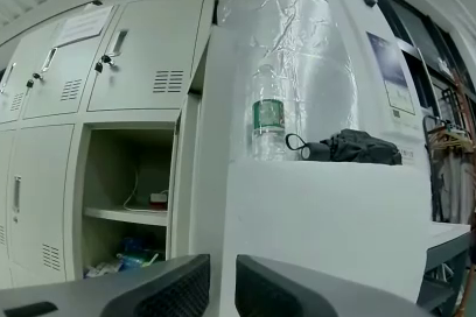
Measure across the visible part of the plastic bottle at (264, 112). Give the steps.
Actual span ~ 6.2 cm
Endpoints: (251, 113), (284, 112)
Span in the image = sqrt((284 - 251)**2 + (113 - 112)**2) = 33 px
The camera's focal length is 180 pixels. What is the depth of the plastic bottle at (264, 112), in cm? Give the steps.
Distance from the camera = focal length * actual span / span in the image = 180 * 6.2 / 33 = 33.8 cm
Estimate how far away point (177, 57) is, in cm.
38.2
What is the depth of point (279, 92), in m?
0.348
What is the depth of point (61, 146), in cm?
35.2
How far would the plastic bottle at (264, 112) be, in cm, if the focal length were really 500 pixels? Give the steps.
Distance from the camera = focal length * actual span / span in the image = 500 * 6.2 / 33 = 93.9 cm
